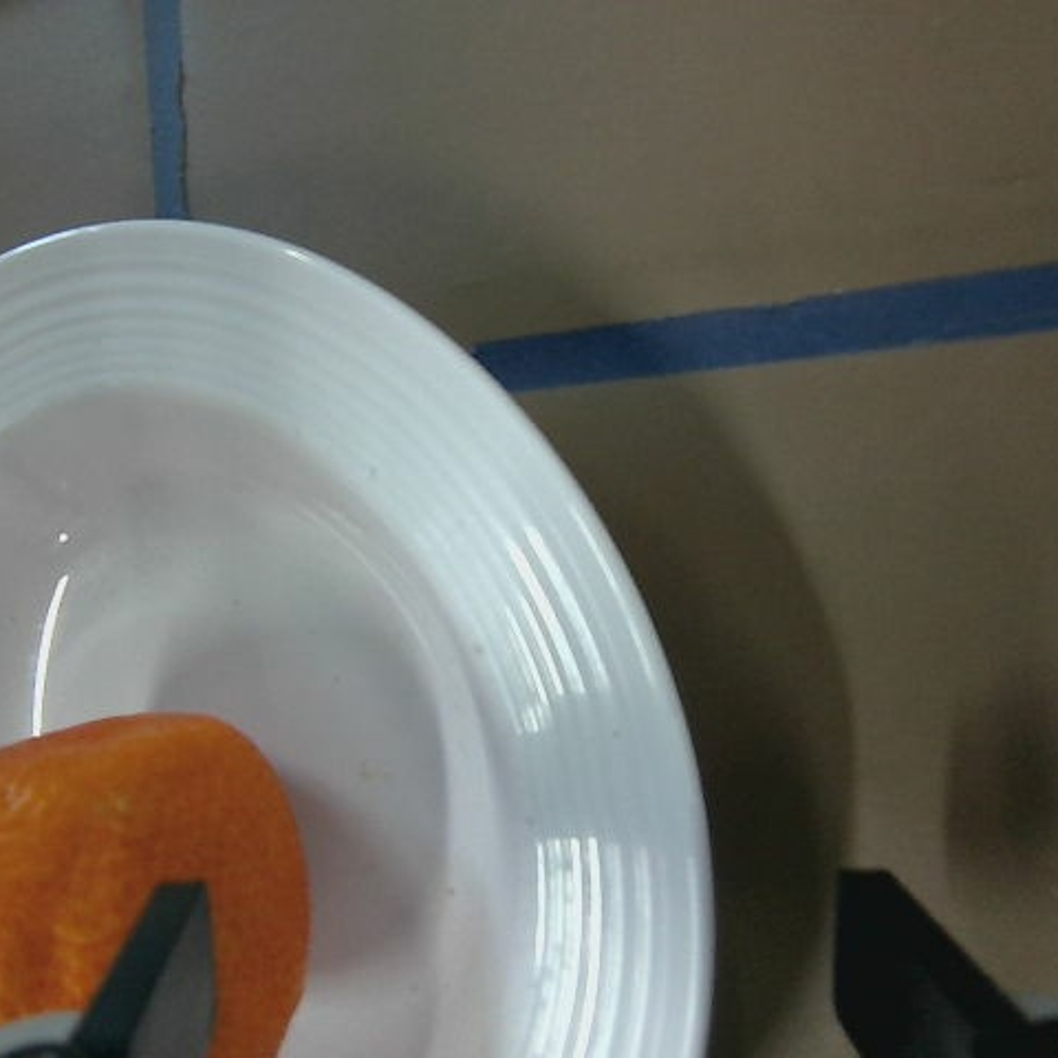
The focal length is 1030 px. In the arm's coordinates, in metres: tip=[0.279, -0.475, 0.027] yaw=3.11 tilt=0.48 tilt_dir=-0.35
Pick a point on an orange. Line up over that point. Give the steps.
Orange: at (27, 854)
Spot straight below the gripper: (529, 888)
Offset right in the image ≈ -0.068 m
Offset up in the image ≈ 0.009 m
Image right, in the arm's axes = (cos(yaw), sin(yaw)) = (cos(3.11), sin(3.11)) = (-1.000, 0.032)
Image up, in the arm's axes = (-sin(yaw), cos(yaw)) = (-0.032, -1.000)
Move = offset right · image right + offset up · image up = -0.068 · (-1.000, 0.032) + 0.009 · (-0.032, -1.000) = (0.068, -0.011) m
New position = tip + move = (0.279, -0.475) + (0.068, -0.011) = (0.347, -0.486) m
Distance to move = √(0.068² + (-0.011)²) = 0.069 m
Lined up to begin with (within 0.02 m)? 0.069 ≥ 0.02, so no
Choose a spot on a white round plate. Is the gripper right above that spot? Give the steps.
White round plate: at (159, 468)
Spot straight below the gripper: (529, 888)
Offset right in the image ≈ -0.078 m
Offset up in the image ≈ 0.074 m
Image right, in the arm's axes = (cos(yaw), sin(yaw)) = (cos(3.11), sin(3.11)) = (-1.000, 0.032)
Image up, in the arm's axes = (-sin(yaw), cos(yaw)) = (-0.032, -1.000)
Move = offset right · image right + offset up · image up = -0.078 · (-1.000, 0.032) + 0.074 · (-0.032, -1.000) = (0.076, -0.076) m
New position = tip + move = (0.279, -0.475) + (0.076, -0.076) = (0.355, -0.551) m
Distance to move = √(0.076² + (-0.076)²) = 0.107 m
Lined up (within 0.02 m)? 0.107 ≥ 0.02, so no
